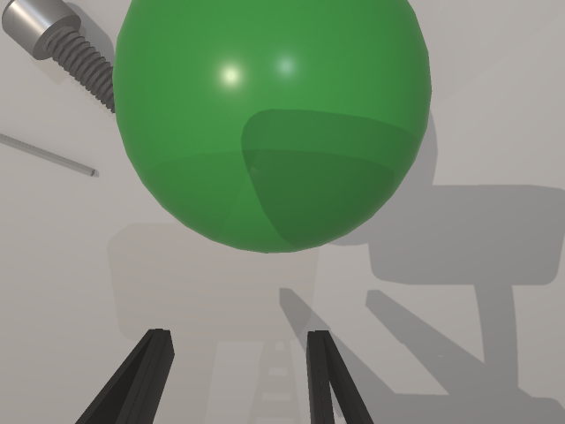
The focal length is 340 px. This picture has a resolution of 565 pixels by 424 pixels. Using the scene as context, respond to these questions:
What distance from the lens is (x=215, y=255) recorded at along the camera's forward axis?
6.11 inches

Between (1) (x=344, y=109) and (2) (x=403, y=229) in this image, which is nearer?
(1) (x=344, y=109)

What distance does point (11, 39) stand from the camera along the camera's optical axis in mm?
114

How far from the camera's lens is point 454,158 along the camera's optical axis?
129mm

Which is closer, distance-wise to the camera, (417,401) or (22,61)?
(22,61)

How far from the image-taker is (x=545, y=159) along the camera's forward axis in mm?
128

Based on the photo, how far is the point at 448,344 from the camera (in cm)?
17.8

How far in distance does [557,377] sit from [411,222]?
138 mm

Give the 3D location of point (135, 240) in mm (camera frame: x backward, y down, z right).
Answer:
(-153, 13, -66)

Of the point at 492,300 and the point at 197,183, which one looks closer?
the point at 197,183

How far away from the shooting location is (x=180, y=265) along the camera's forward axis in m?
0.16

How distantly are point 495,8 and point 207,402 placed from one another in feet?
0.78

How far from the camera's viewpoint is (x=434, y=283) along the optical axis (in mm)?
159

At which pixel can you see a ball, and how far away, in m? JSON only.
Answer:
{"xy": [272, 113], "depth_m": 0.052}

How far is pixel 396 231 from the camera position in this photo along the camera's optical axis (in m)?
0.15

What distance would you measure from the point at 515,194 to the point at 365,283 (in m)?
0.07

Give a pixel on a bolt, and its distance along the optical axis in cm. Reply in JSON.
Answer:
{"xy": [59, 41], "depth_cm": 10.0}

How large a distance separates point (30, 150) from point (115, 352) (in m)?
0.12

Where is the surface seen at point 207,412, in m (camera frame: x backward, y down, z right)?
(-0.216, 0.126, -0.047)
